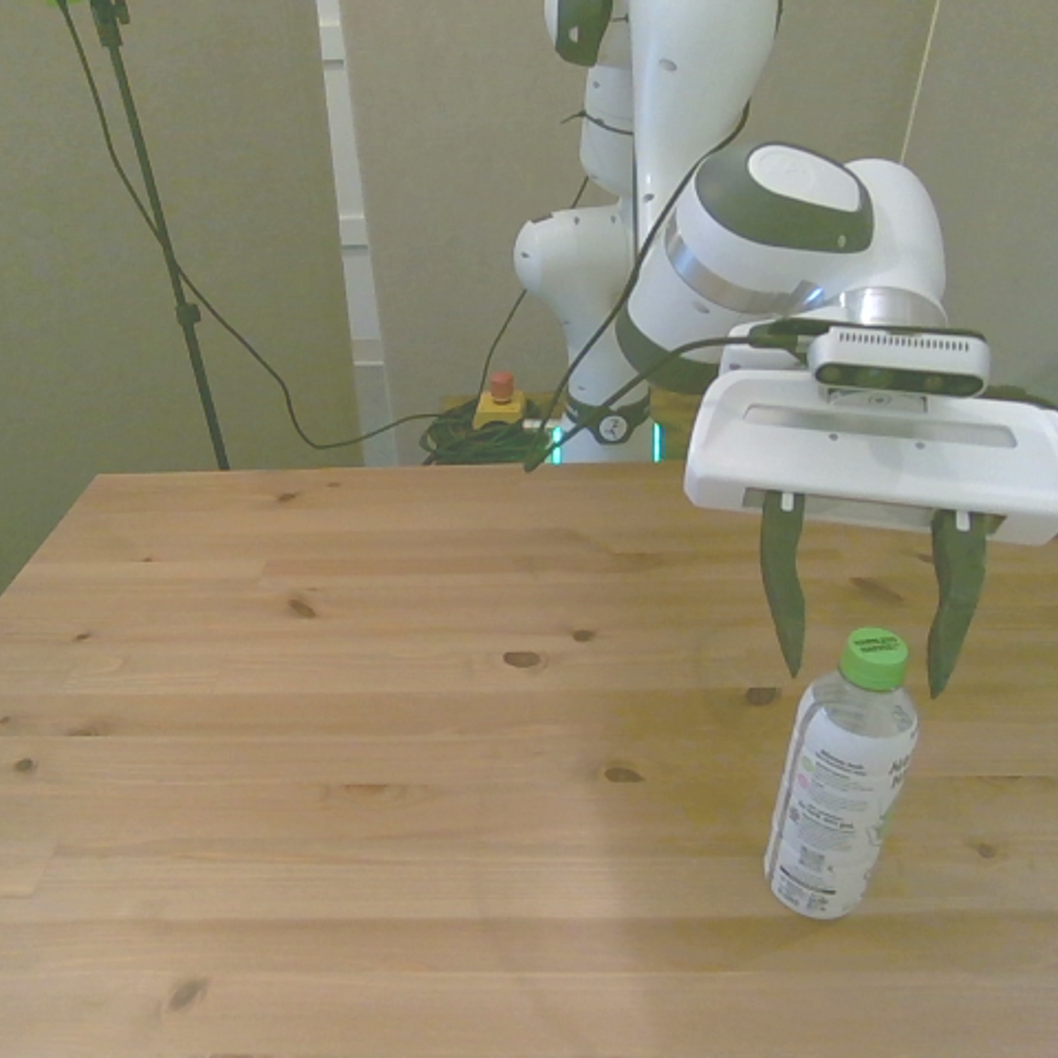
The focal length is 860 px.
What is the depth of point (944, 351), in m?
0.47
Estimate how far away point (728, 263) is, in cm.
50.3
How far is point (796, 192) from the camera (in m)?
0.49
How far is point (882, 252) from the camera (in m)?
0.50
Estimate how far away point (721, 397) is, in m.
0.49
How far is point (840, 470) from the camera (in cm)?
45.9
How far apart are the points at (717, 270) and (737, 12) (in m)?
0.23
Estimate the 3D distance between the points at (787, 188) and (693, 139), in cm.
18.9
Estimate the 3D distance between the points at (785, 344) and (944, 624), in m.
0.18
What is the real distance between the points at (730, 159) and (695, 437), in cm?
16.7
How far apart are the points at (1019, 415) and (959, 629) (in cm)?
13.3
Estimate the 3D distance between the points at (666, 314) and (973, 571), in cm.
24.1
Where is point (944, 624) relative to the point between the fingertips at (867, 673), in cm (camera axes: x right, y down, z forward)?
3.6, -2.4, -0.4
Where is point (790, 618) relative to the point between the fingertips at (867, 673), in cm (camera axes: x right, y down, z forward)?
-3.5, -2.6, 0.8
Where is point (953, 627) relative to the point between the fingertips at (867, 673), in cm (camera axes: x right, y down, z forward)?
3.9, -2.3, -0.5
